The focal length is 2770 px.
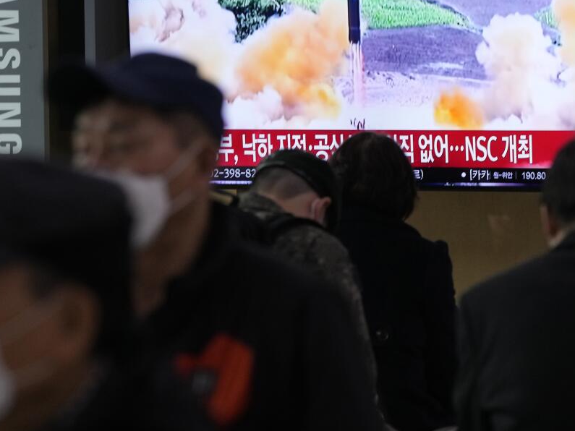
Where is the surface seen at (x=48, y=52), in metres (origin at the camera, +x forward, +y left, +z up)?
(10.77, 0.93, 0.63)

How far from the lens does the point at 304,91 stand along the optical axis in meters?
10.8

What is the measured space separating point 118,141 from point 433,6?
6912 millimetres

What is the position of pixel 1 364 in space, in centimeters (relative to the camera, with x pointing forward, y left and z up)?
(265, 27, -14)

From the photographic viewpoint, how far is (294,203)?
6328mm

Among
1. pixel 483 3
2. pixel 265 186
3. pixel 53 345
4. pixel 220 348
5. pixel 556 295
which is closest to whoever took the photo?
pixel 53 345

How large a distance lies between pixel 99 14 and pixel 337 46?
94 cm

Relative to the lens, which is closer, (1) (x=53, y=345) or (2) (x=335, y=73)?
(1) (x=53, y=345)

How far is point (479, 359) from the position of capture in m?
4.94

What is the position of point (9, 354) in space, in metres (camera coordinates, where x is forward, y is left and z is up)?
(2.64, 0.26, -0.13)

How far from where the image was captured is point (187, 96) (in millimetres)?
3845

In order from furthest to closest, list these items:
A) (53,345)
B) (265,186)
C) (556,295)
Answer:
1. (265,186)
2. (556,295)
3. (53,345)

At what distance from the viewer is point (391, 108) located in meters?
10.7

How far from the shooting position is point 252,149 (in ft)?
35.7

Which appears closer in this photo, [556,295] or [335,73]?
[556,295]

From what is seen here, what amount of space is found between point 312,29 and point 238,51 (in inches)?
12.1

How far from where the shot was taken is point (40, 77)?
10.6 metres

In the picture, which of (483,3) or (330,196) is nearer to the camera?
(330,196)

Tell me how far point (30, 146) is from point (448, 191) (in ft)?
6.00

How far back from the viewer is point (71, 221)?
8.54 feet

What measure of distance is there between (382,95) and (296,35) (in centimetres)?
41

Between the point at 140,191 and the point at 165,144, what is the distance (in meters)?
0.23

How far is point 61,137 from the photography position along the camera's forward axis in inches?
442
